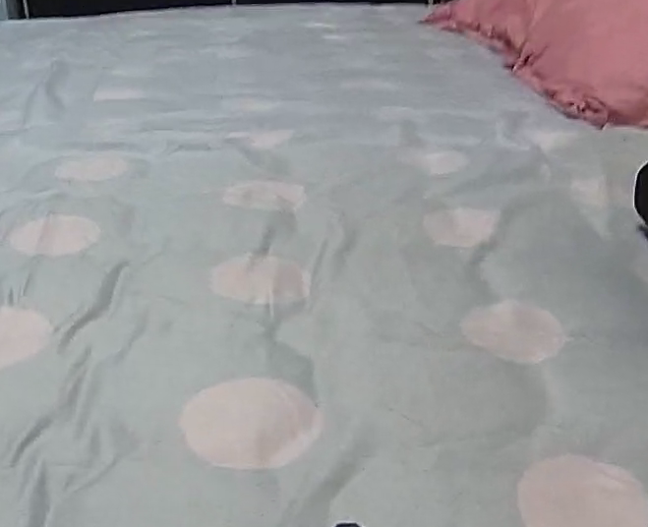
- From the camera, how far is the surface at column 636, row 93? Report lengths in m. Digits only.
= 0.91
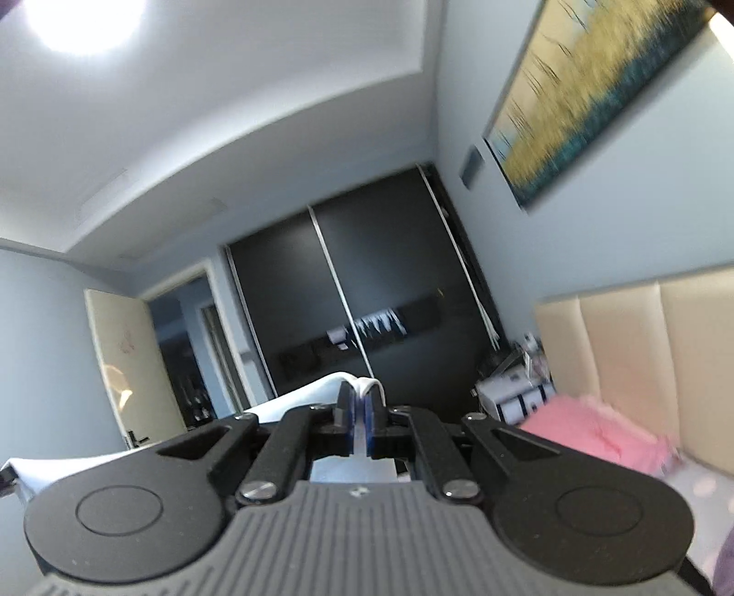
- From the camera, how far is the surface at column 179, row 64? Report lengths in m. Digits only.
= 1.24
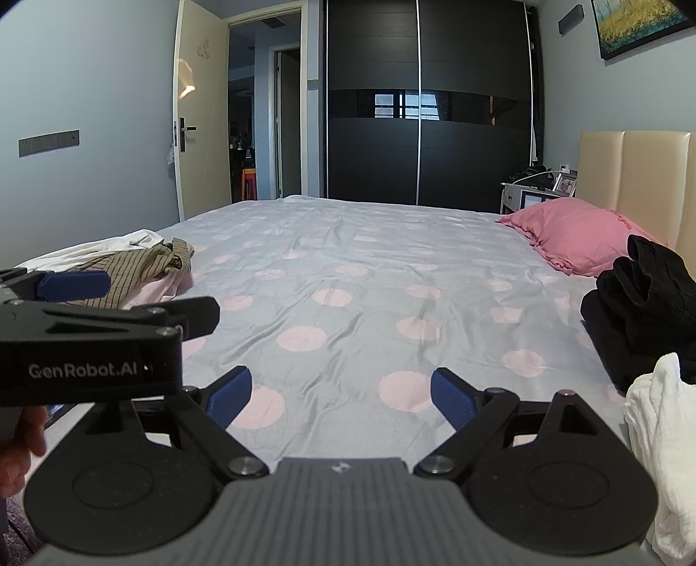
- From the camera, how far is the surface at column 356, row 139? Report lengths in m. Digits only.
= 2.45
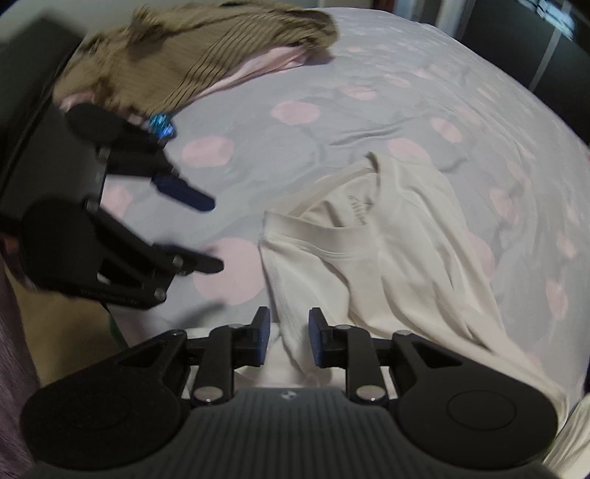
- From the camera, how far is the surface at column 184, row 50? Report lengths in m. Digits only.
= 0.38
